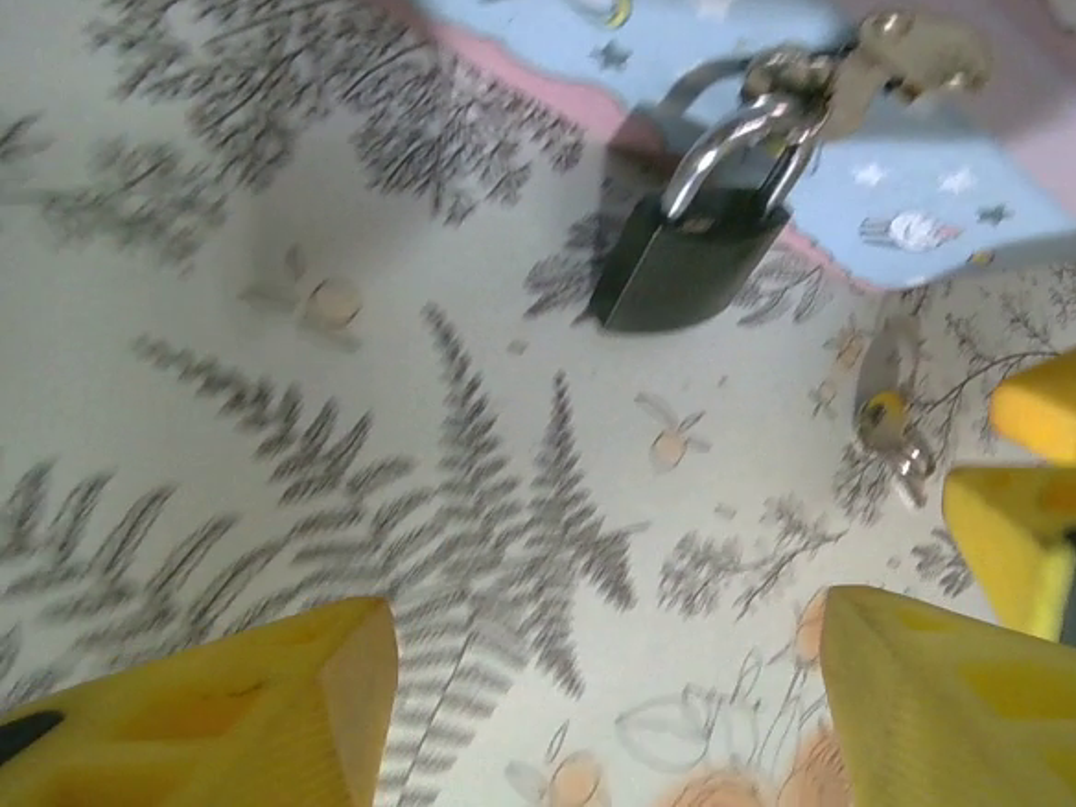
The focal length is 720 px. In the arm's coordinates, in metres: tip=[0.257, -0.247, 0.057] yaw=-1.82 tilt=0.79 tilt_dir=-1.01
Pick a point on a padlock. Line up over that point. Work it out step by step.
Padlock: pixel (690, 249)
Spot straight below the gripper: (478, 578)
Error right in the picture ≈ 0.025 m
Error up in the picture ≈ 0.056 m
Picture right, in the arm's axes = (cos(yaw), sin(yaw)) = (cos(-1.82), sin(-1.82)) = (-0.247, -0.969)
Picture up, in the arm's axes = (-sin(yaw), cos(yaw)) = (0.969, -0.247)
Move = error right × picture right + error up × picture up = 0.025 × (-0.247, -0.969) + 0.056 × (0.969, -0.247) = (0.048, -0.038) m
Goal = tip + move = (0.257, -0.247) + (0.048, -0.038) = (0.305, -0.285) m
Distance to move = √(0.048² + (-0.038)²) = 0.061 m
Lined up to begin with (within 0.02 m)? 0.061 ≥ 0.02, so no
